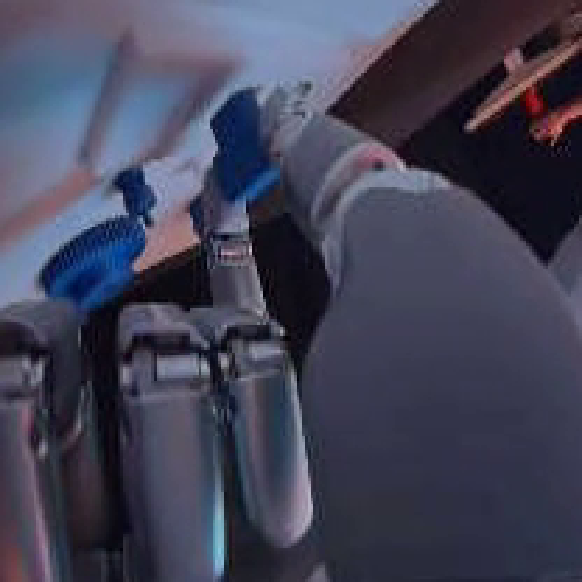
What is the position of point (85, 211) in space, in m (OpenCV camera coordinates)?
(-0.093, -0.028, 0.155)

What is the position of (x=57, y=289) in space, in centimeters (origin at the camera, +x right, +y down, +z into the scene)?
(-12.1, 0.0, 17.5)

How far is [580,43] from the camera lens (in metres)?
0.998

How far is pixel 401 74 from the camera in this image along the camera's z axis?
10.61 inches

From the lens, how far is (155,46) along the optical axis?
0.299 ft

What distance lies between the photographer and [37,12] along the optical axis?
0.064 m

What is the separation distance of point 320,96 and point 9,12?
174mm

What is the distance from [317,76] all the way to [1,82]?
13.8 cm

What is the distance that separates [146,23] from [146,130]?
0.130 ft

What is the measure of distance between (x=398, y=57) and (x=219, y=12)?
0.176 meters

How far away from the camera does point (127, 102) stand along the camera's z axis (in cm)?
10.2

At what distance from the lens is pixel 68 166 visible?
0.390 ft

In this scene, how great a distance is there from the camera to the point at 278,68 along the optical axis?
142 millimetres

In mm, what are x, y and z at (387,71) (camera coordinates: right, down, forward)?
(68, -126, 246)

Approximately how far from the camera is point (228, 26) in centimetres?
10.3

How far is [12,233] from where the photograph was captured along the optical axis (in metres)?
0.126
